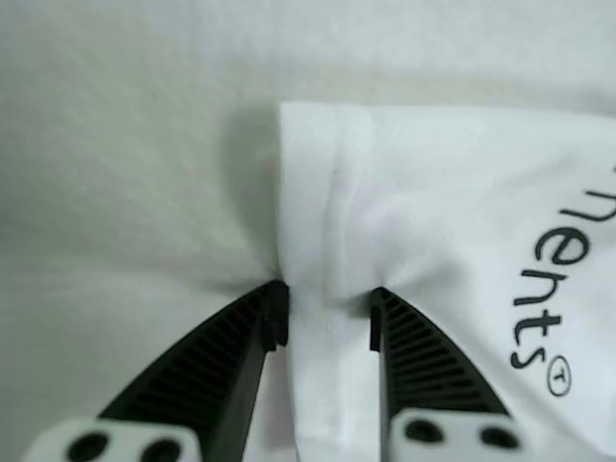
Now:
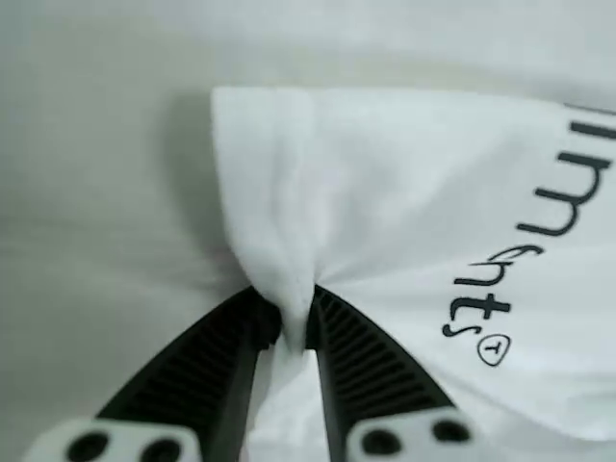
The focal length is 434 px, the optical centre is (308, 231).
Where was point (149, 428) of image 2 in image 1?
on the gripper
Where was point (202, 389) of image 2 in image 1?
on the gripper
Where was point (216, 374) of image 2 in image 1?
on the gripper
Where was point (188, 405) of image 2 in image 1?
on the gripper
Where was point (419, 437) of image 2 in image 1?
on the gripper
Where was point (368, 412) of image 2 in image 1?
on the gripper
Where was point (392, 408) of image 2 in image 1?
on the gripper
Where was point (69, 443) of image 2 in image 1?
on the gripper
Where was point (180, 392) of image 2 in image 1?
on the gripper
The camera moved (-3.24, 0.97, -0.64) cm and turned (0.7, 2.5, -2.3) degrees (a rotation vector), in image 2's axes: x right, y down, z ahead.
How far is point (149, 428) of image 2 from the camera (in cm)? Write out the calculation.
Match in image 1: it moves with the camera, so can't triangulate
Depth ≈ 8.2 cm
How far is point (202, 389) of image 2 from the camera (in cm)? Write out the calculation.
Match in image 1: it moves with the camera, so can't triangulate
Depth ≈ 9.8 cm
